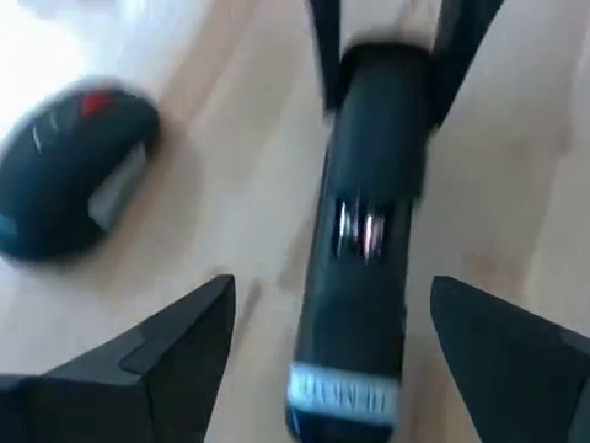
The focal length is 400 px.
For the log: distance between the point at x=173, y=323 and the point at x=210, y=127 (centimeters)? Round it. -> Approximately 15 cm.
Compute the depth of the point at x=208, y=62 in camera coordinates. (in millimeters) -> About 225 mm.
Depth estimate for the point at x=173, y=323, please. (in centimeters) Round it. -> I'd say 8 cm.
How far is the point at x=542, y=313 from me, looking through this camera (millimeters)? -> Maybe 165 mm.
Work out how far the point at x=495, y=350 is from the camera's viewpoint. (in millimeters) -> Maybe 77 mm.
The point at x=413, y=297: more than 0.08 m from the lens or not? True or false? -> true
